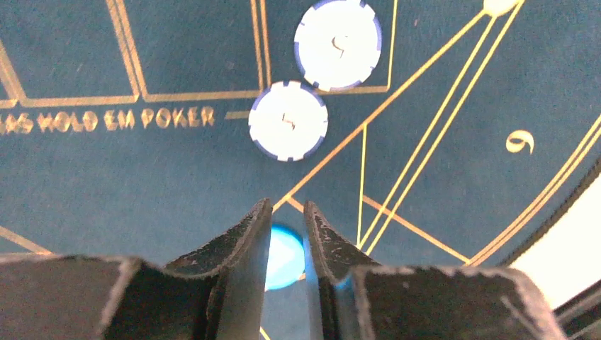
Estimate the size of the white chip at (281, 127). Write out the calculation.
Actual span ≈ 4.1 cm
Endpoints: (260, 149), (315, 95)
Apparent span = sqrt((315 - 260)^2 + (149 - 95)^2) = 77 px
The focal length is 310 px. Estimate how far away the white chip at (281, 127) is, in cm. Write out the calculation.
Depth = focal length * actual span / apparent span = 310 * 4.1 / 77 = 16.5 cm
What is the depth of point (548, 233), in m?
0.197
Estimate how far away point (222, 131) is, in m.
0.162
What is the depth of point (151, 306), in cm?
3.9
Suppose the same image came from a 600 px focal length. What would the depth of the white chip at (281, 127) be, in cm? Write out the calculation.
Depth = focal length * actual span / apparent span = 600 * 4.1 / 77 = 31.9 cm
